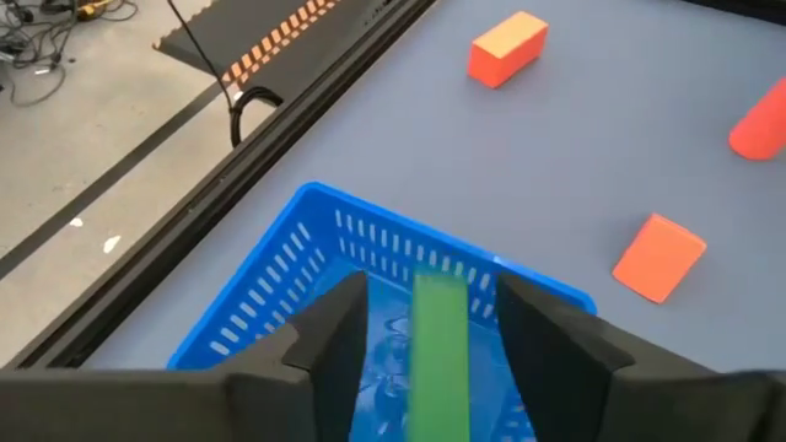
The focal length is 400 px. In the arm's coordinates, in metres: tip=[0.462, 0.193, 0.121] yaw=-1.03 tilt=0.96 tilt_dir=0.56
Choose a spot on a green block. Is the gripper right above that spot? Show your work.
Green block: at (439, 350)
Going straight down, the gripper lands at: (425, 377)
Gap right in the image ≈ 0.007 m
Gap up in the image ≈ 0.012 m
Image right, in the arm's axes = (cos(yaw), sin(yaw)) = (cos(-1.03), sin(-1.03)) = (0.515, -0.857)
Image up, in the arm's axes = (-sin(yaw), cos(yaw)) = (0.857, 0.515)
Move = gap right × image right + gap up × image up = 0.007 × (0.515, -0.857) + 0.012 × (0.857, 0.515) = (0.014, 0.000) m
New position = tip + move = (0.462, 0.193) + (0.014, 0.000) = (0.476, 0.193) m
Distance to move = √(0.014² + 0.000²) = 0.014 m
Lined up (within 0.02 m)? 0.014 < 0.02, so yes
